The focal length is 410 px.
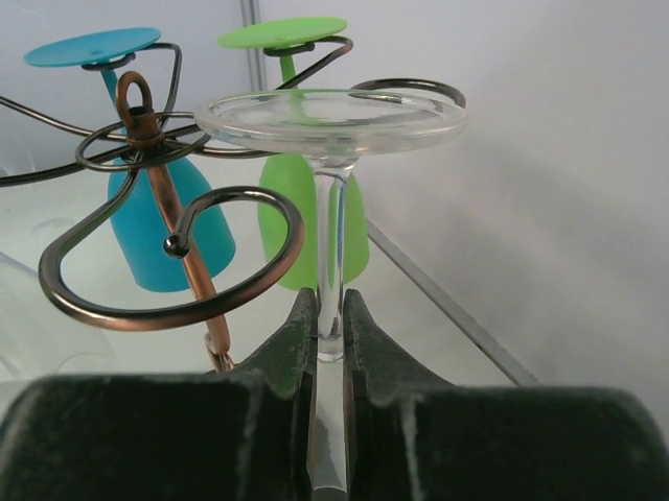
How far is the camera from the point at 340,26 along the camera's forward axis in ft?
0.746

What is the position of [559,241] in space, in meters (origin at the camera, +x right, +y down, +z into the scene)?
(0.211, -0.008, 0.387)

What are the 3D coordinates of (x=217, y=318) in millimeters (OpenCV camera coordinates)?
(-61, 35, 206)

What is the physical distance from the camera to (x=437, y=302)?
562 mm

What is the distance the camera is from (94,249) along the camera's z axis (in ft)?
2.024

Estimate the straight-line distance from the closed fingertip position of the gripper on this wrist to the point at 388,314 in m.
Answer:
0.389

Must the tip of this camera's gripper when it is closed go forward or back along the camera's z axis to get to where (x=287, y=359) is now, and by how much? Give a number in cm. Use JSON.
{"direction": "back", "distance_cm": 6.4}

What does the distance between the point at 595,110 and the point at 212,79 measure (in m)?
0.822

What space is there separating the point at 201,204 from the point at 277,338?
0.132 ft

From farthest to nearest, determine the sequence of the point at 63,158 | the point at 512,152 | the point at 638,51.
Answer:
the point at 63,158 > the point at 512,152 > the point at 638,51

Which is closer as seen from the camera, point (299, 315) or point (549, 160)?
point (299, 315)

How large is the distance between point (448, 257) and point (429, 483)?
53.0 cm

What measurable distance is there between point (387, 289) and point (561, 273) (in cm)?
22.6

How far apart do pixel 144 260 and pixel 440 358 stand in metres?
0.337

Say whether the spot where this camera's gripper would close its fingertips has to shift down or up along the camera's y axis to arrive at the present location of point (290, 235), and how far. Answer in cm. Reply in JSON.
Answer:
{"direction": "up", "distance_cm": 2.0}

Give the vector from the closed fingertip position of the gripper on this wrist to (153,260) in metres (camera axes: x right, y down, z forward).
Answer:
(-0.132, -0.009, 0.145)

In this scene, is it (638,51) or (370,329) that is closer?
(370,329)

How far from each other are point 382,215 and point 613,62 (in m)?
0.398

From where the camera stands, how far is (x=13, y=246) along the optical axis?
61.8cm

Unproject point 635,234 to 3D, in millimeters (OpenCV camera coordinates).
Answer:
(237, -13, 323)

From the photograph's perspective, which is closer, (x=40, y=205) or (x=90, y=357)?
(x=90, y=357)

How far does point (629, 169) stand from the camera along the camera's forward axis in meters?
0.311

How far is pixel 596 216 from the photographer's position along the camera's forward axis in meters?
0.346

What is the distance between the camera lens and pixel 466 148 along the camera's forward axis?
45.5 centimetres

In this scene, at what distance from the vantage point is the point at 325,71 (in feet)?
2.231

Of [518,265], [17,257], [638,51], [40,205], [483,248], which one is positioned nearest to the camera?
[638,51]

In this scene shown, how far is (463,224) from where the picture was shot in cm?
50.0
